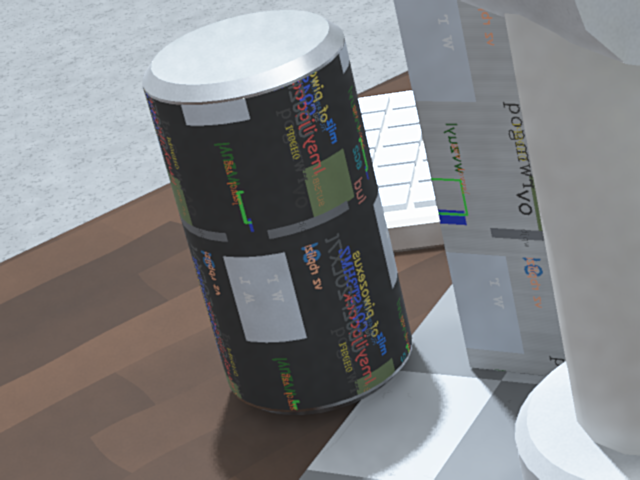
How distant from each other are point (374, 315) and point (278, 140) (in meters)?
0.07

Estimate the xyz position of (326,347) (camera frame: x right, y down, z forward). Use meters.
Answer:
(0.002, 0.035, 0.543)

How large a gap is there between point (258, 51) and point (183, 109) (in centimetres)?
3.2

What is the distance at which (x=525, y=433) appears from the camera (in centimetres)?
46.3

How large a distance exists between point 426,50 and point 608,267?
0.12 meters

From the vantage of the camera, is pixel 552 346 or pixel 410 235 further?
pixel 410 235

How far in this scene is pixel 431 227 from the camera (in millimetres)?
642

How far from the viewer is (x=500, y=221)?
524 mm

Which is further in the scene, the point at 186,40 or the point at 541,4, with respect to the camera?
the point at 186,40

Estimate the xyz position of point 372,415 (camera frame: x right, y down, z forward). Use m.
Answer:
(0.017, 0.058, 0.550)

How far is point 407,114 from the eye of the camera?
726 mm

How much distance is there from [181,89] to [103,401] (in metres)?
0.14

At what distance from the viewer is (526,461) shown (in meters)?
0.46

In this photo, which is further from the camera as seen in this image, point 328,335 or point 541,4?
point 328,335

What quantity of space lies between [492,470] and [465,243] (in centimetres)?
7.4

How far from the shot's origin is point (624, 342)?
425 mm

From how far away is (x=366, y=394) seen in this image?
0.56 m

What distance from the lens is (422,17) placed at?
1.642ft

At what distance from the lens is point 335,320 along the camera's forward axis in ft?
1.77

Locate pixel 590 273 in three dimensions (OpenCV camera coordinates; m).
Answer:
(0.068, 0.008, 0.419)

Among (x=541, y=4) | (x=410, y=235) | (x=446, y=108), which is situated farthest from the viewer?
(x=410, y=235)

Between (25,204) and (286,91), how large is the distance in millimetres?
2649

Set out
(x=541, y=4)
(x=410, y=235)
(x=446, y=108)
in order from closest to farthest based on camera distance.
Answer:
(x=541, y=4) → (x=446, y=108) → (x=410, y=235)
